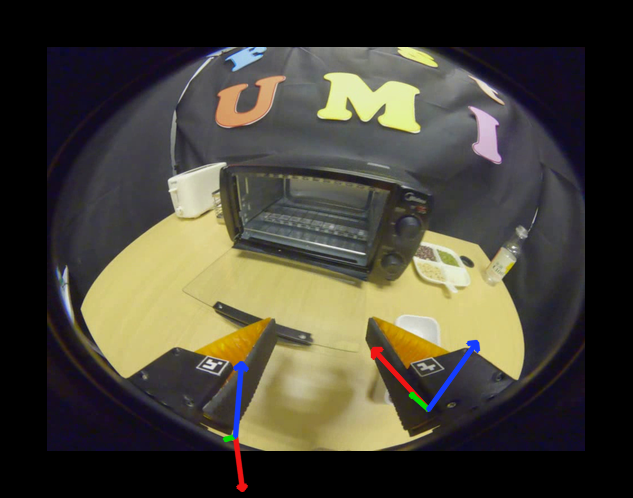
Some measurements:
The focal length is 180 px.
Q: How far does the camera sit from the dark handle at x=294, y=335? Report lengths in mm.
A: The distance between the lens and the dark handle at x=294, y=335 is 208 millimetres.
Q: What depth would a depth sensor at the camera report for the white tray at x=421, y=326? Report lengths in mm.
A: The distance between the lens and the white tray at x=421, y=326 is 206 millimetres.
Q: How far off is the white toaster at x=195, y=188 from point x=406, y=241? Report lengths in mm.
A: From point x=406, y=241 to the white toaster at x=195, y=188 it is 570 millimetres.
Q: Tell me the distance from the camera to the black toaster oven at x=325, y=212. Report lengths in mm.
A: Seen from the camera, the black toaster oven at x=325, y=212 lies at a depth of 461 millimetres.
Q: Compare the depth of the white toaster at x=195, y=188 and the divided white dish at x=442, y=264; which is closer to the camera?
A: Out of the white toaster at x=195, y=188 and the divided white dish at x=442, y=264, closest to the camera is the divided white dish.
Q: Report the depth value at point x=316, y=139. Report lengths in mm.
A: The distance between the lens and point x=316, y=139 is 513 millimetres.
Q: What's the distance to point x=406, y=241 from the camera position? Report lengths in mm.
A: Point x=406, y=241 appears at a camera distance of 241 millimetres.
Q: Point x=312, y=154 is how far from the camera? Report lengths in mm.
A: Point x=312, y=154 appears at a camera distance of 545 millimetres.
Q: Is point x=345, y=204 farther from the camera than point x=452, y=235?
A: nope
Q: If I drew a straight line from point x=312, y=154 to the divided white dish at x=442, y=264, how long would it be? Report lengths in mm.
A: A string stretched from point x=312, y=154 to the divided white dish at x=442, y=264 would measure 556 millimetres.
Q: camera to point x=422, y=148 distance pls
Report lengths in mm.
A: From the viewpoint of this photo, point x=422, y=148 is 443 millimetres away.
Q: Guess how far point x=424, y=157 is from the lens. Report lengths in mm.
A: The depth at point x=424, y=157 is 457 millimetres.
